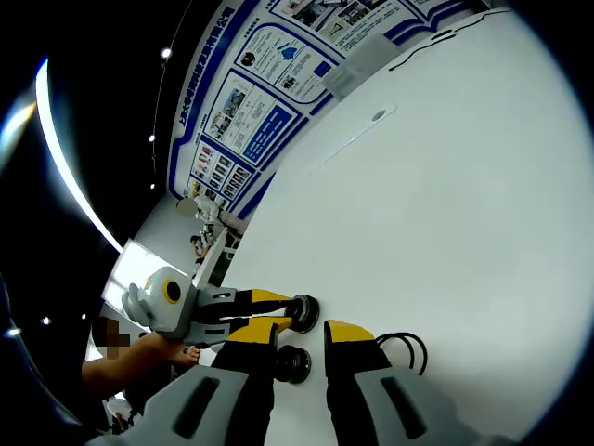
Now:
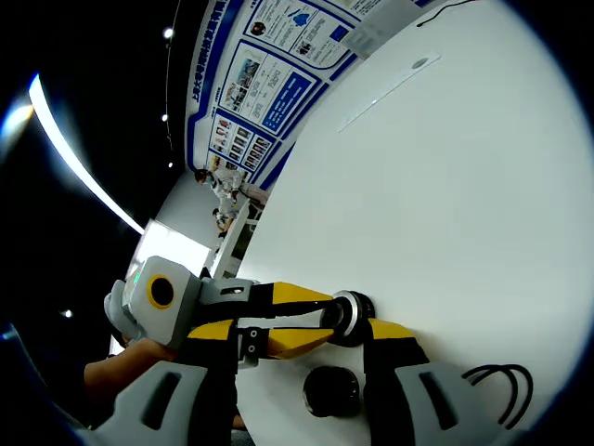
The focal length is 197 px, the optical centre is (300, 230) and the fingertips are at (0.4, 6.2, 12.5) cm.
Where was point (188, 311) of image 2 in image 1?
[188, 309]
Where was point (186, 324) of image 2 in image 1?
[186, 319]
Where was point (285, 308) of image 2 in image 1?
[259, 306]
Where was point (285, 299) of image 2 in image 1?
[260, 299]
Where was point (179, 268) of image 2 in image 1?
[183, 276]
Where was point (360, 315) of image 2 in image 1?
[308, 309]
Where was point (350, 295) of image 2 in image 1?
[303, 297]
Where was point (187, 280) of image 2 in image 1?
[189, 285]
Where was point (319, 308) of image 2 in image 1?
[282, 306]
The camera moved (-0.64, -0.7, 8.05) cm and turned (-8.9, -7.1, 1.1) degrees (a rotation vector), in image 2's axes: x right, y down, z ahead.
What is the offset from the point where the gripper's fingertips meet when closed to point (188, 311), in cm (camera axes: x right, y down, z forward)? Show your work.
Match in image 1: (188, 309)
Lens distortion: noticeable, but triangulation still works here
With the camera's turn undone = (188, 309) rotated by (8.9, 7.1, -1.1) degrees = (224, 274)
Shift in y = 274 - 311 = -37 px
Pixels from centre = 274 - 230 = 44 px
Depth = (focal length · move down - pixels from centre · move ahead) / shift = (197 · (-0.7) - 44 · 8.05) / (-37) = (-137.9 - 354.2) / (-37) = -492.1 / (-37) = 13.3 cm
Right of the camera ≈ -9.2 cm
Down from the camera ≈ 6.7 cm
Offset = (right, down, depth) - fingertips = (-9.2, 6.7, 13.3) - (0.4, 6.2, 12.5) = (-9.6, 0.5, 0.8) cm
Between the fingers? no
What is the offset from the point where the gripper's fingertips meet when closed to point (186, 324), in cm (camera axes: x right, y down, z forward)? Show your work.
Match in image 1: (186, 319)
Lens distortion: noticeable, but triangulation still works here
With the camera's turn undone = (186, 319) rotated by (8.9, 7.1, -1.1) degrees = (223, 282)
Shift in y = 282 - 324 = -42 px
Pixels from centre = 282 - 230 = 52 px
Depth = (focal length · move down - pixels from centre · move ahead) / shift = (197 · (-0.7) - 52 · 8.05) / (-42) = (-137.9 - 418.6) / (-42) = -556.5 / (-42) = 13.2 cm
Right of the camera ≈ -9.7 cm
Down from the camera ≈ 7.9 cm
Offset = (right, down, depth) - fingertips = (-9.7, 7.9, 13.2) - (0.4, 6.2, 12.5) = (-10.1, 1.7, 0.7) cm
Between the fingers? no
